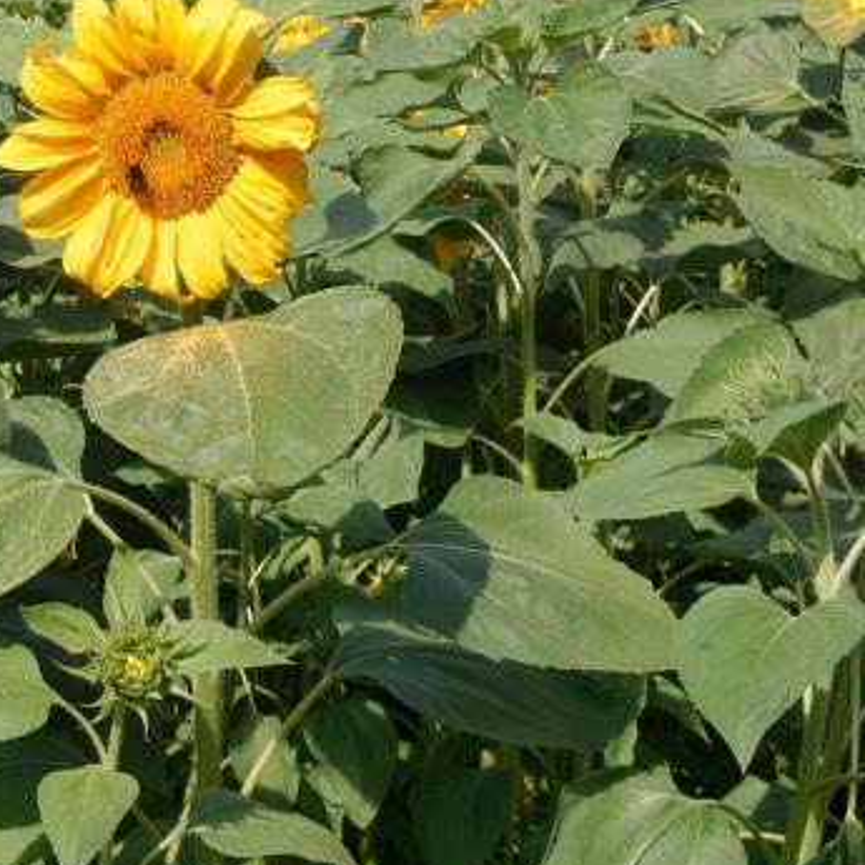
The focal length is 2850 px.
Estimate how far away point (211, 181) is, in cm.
233.3
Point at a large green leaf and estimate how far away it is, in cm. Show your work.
Position in the image: (251, 389)
Edge pixels: (99, 424), (397, 354)
Span in pixels = sqrt((397 - 99)**2 + (424 - 354)**2) = 306 px
Real span ~ 24.4 cm
Depth = focal length * real span / span in pixels = 2850 * 24.4 / 306 = 227.3 cm
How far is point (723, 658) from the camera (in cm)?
229.9
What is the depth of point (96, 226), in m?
2.340
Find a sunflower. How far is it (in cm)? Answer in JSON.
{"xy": [161, 146], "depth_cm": 233.5}
